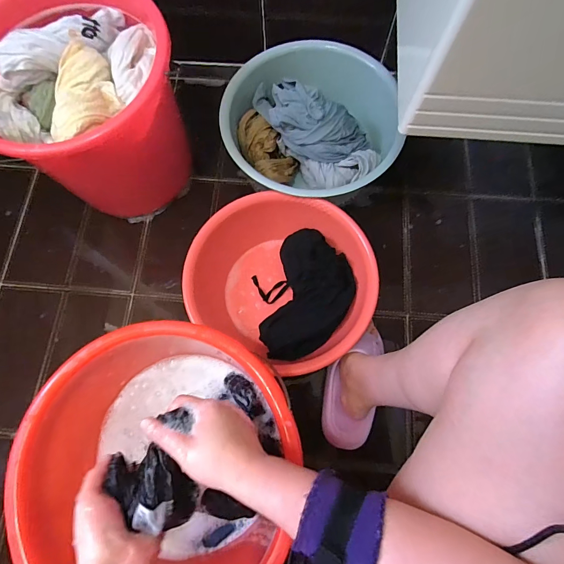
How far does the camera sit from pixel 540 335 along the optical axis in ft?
0.848

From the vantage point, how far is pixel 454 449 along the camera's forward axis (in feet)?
1.002

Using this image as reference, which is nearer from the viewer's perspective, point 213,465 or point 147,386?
point 213,465

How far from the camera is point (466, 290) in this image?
0.790 m

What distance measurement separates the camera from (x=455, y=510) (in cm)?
30.3

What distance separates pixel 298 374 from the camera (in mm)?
617

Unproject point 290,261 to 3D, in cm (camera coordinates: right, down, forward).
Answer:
(1.9, -4.3, 74.4)

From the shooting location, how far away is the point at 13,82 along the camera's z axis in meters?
0.588

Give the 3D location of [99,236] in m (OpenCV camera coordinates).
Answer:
(-0.442, -0.110, 0.859)

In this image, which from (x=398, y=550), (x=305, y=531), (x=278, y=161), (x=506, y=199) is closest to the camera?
(x=398, y=550)

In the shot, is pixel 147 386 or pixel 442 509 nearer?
pixel 442 509

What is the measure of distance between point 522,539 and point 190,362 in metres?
0.482

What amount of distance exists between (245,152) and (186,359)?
0.465 meters

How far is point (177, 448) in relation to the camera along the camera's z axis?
13.95 inches

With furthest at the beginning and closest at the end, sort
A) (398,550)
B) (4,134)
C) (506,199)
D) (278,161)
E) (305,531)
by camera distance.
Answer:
(506,199) → (278,161) → (4,134) → (305,531) → (398,550)

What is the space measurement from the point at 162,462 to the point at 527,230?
88.2cm

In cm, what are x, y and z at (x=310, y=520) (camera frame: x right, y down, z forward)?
(2.4, 20.3, 30.1)

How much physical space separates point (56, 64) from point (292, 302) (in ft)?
1.914

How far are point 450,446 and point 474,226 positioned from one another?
26.30 inches

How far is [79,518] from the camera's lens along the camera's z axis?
1.065 feet

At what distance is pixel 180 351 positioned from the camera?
0.622m

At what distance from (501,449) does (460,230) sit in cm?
65.2

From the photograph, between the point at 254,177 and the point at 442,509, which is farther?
the point at 254,177
